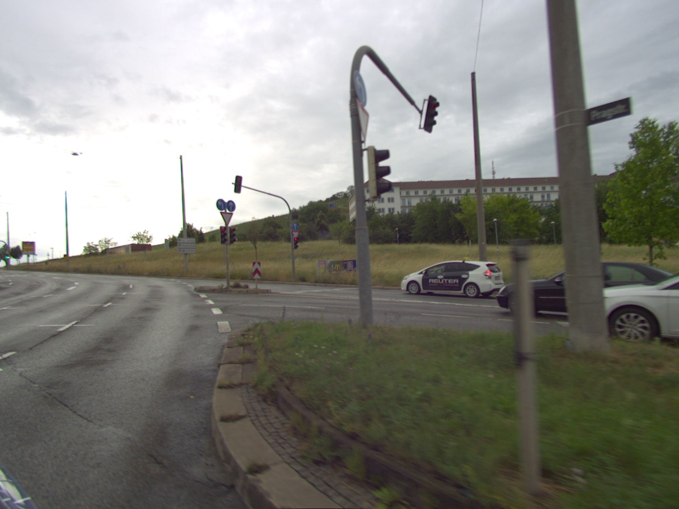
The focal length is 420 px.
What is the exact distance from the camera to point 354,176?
7.19 metres

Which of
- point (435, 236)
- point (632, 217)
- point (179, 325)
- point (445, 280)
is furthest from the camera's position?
point (435, 236)

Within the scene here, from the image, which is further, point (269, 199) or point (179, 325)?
point (269, 199)

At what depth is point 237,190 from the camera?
25.9 m

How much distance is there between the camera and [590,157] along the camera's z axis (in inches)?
204

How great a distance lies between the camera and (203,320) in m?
11.4

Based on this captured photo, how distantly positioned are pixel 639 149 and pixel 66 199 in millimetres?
70402

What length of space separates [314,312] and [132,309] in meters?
6.90

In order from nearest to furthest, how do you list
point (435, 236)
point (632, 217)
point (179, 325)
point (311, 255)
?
point (179, 325), point (632, 217), point (311, 255), point (435, 236)

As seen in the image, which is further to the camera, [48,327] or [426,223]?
[426,223]

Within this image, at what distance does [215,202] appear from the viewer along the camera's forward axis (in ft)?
68.3

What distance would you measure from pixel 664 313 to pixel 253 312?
10.1 metres

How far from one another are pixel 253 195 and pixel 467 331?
2067 cm

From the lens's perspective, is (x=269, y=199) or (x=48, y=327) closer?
(x=48, y=327)

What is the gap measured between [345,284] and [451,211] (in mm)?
52860

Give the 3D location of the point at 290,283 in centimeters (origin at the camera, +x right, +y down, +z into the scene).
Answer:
(-342, 196, 2928)

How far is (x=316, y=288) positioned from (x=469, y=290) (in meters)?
11.7

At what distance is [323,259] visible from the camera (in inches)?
2046

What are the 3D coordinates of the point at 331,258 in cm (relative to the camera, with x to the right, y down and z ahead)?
(-110, 45, 5455)

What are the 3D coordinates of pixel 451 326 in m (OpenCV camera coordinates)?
(2.49, 1.58, 9.59)

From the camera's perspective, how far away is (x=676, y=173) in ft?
65.4

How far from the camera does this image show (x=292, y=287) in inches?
1136

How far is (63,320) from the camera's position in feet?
40.2
